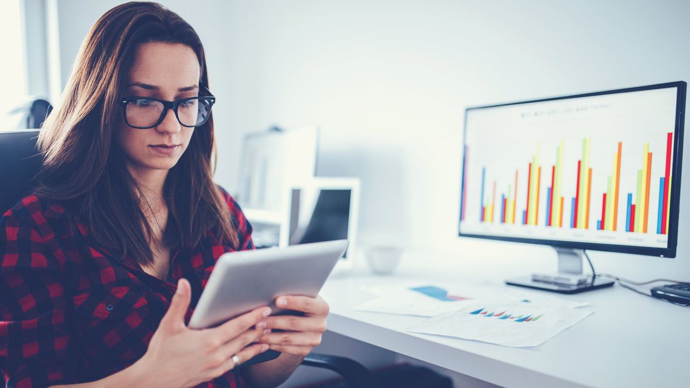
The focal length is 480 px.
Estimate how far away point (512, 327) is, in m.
0.837
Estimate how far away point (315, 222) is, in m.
1.538
